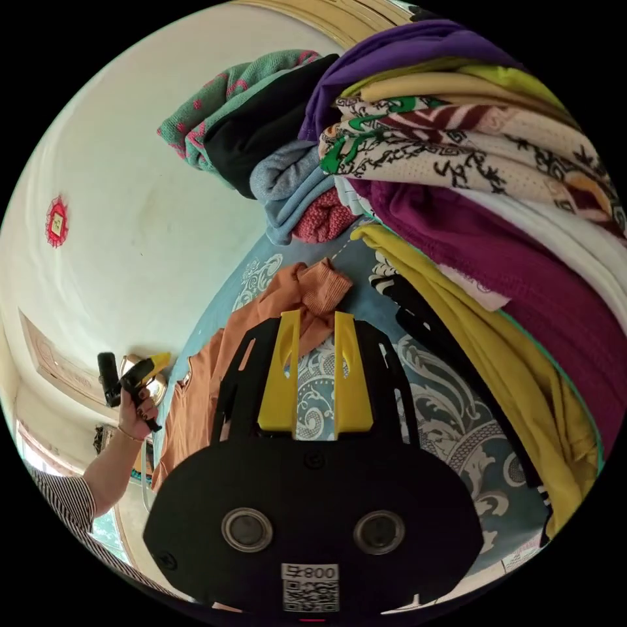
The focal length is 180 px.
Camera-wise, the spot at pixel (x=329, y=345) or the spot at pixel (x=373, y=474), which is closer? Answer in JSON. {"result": "spot at pixel (x=373, y=474)"}
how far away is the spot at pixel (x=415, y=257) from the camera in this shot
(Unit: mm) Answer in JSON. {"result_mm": 127}
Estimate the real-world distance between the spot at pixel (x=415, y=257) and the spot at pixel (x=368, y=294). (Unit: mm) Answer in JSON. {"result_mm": 139}
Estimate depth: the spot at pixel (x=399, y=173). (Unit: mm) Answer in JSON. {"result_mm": 65}
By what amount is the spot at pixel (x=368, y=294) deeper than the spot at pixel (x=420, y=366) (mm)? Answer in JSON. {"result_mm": 92}
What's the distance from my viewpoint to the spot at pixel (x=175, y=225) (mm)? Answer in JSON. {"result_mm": 676}
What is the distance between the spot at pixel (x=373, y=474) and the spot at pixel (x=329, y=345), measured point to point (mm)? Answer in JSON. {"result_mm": 232}
